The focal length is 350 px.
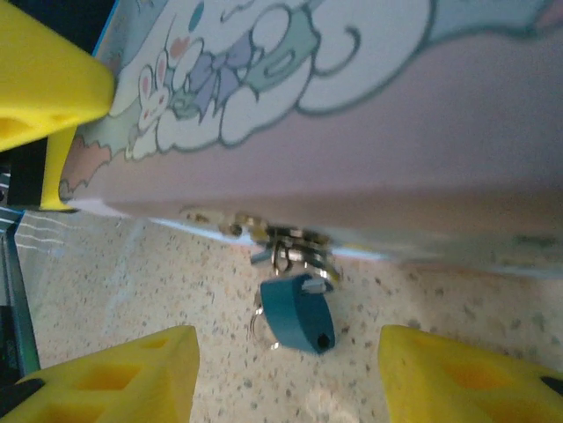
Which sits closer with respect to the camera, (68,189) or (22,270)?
(68,189)

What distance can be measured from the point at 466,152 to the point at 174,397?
7.8 cm

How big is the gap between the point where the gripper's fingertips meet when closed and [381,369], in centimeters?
2.6

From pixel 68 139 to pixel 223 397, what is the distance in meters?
0.131

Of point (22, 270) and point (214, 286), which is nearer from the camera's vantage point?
point (214, 286)

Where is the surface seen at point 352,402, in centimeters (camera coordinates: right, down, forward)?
(2.1, 5.8, 10.5)

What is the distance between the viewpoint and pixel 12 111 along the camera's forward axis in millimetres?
87

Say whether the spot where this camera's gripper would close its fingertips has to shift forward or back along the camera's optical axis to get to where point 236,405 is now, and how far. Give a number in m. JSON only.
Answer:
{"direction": "forward", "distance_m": 0.042}

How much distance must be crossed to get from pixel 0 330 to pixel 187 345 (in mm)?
394

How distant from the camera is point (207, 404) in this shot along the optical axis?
0.145 metres

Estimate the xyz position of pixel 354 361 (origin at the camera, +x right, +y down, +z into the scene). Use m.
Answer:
(0.023, 0.046, 0.109)

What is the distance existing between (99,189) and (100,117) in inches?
1.23

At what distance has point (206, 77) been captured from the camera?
0.065 metres

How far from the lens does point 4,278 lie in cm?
45.8

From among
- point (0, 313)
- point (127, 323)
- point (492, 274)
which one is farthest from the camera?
point (0, 313)

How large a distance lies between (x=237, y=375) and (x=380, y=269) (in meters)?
0.074

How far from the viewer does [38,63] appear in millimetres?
90

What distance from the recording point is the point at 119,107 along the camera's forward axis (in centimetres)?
9.6

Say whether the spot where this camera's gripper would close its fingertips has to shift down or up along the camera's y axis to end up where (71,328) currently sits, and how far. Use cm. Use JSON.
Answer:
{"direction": "down", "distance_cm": 5.3}

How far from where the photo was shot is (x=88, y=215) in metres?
0.313

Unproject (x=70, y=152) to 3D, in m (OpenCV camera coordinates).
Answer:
(-0.072, -0.021, 0.116)

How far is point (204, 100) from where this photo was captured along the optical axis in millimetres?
62

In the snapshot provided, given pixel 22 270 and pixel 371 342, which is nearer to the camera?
pixel 371 342

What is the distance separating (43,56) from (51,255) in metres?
0.330

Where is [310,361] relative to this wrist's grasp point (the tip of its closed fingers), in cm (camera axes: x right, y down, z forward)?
(0.8, 1.6, 2.6)

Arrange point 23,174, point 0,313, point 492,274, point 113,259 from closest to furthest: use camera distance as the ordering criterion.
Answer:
point 492,274
point 23,174
point 113,259
point 0,313

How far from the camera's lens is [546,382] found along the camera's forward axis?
62 millimetres
